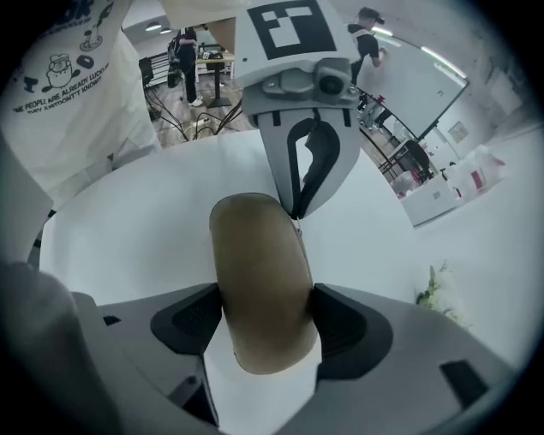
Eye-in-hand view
Estimate depth: the point at 260,281. Answer in mm. Answer in JSON. -> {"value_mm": 74}
Determine whether the spot at 313,122 is positioned at a distance of less than 50mm from the camera. Answer in JSON. -> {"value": false}
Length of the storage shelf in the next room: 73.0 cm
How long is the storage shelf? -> 73.0 cm
what depth is the spot at 164,174 at
Answer in mm. Answer in JSON. -> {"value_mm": 146}
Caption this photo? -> Robot grippers work on a rounded brown object above a white table.
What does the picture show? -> A fisheye view of a gripper holding a brown, oblong object over a white table, with another gripper touching its top and people standing in the room behind.
